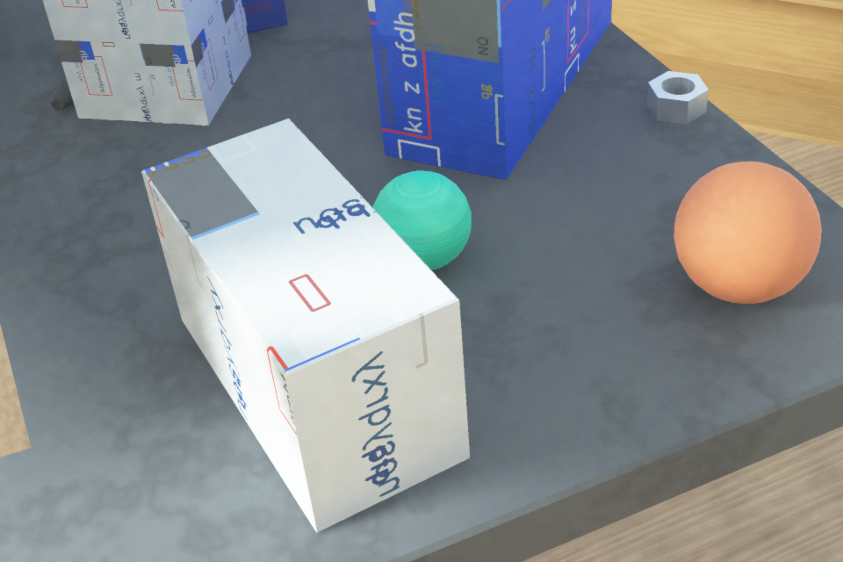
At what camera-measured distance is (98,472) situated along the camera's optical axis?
442 mm

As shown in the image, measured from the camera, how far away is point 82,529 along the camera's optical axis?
16.63 inches

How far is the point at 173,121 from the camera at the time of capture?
62.1 cm

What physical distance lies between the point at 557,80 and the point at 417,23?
0.102 metres

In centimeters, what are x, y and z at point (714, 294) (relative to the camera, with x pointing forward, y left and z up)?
(47.4, -11.6, -0.5)

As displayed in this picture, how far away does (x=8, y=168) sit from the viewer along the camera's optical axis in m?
0.602

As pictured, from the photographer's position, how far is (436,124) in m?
0.559

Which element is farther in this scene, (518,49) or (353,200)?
(518,49)

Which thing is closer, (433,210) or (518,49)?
(433,210)

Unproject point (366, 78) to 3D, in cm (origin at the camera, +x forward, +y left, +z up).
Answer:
(64.4, 3.0, 10.9)

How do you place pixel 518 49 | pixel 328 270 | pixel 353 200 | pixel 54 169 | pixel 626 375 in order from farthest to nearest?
pixel 54 169 > pixel 518 49 > pixel 626 375 > pixel 353 200 > pixel 328 270

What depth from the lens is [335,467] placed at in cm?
39.9

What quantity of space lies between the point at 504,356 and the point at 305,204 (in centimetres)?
10.5

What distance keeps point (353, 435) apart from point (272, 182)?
0.341 ft

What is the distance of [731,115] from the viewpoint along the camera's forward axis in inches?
86.02

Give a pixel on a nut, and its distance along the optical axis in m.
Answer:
(677,97), 0.582 m

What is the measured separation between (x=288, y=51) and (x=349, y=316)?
32.8 cm

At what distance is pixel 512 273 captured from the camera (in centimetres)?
51.2
